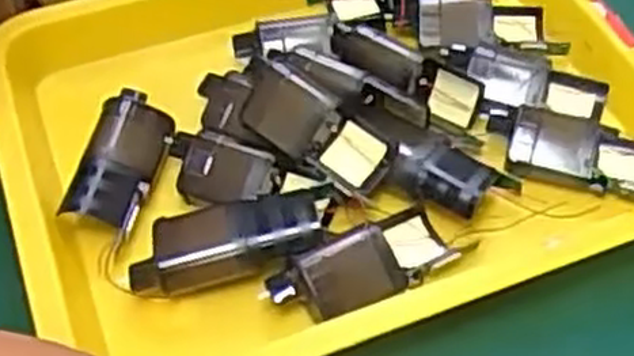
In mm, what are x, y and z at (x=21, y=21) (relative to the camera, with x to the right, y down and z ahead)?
(-163, -87, 544)

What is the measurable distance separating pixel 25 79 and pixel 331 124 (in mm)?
187

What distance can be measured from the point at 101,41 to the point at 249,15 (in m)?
0.086

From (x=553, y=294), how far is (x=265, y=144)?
15.7 centimetres

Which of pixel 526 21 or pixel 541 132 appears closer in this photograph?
pixel 541 132

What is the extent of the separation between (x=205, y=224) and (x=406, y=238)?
9.5 centimetres

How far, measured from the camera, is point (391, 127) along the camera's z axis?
1.619 feet

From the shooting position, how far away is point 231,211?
45.9 centimetres

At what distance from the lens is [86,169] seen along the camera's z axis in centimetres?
47.8

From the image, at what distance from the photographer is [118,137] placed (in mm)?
495

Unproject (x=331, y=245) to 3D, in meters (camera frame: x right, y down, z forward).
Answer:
(0.007, 0.030, 0.440)

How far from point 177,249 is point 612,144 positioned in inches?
8.99

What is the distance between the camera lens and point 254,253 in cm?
44.1

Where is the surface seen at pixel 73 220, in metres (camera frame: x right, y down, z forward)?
(-0.117, 0.021, 0.478)

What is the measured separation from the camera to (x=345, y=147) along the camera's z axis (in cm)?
47.7

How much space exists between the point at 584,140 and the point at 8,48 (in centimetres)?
31.3

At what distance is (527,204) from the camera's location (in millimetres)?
476

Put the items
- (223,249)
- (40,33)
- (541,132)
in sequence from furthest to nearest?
(40,33)
(541,132)
(223,249)

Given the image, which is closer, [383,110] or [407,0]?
[383,110]

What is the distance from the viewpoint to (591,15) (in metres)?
0.536

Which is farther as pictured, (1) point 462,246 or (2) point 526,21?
(2) point 526,21

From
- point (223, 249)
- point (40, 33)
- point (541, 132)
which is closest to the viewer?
point (223, 249)

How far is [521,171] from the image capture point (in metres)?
0.483
